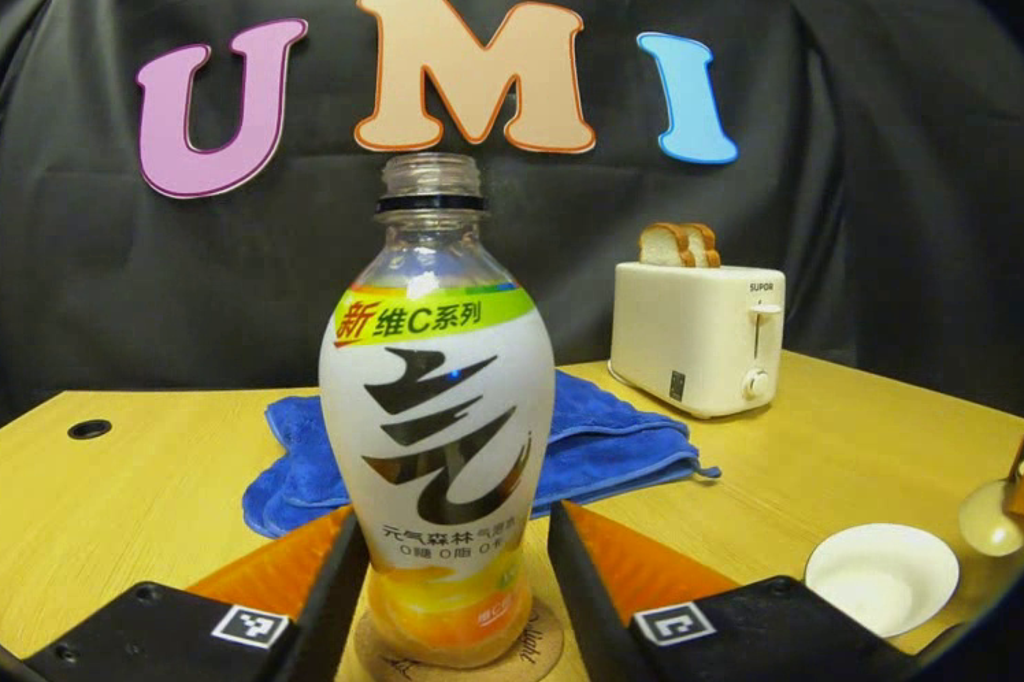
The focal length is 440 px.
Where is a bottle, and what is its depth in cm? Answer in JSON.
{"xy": [434, 341], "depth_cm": 9.3}
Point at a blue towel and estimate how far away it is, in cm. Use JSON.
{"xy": [622, 451], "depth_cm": 29.1}
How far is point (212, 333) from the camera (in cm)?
53.9
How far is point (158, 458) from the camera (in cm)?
30.0
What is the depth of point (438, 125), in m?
0.538
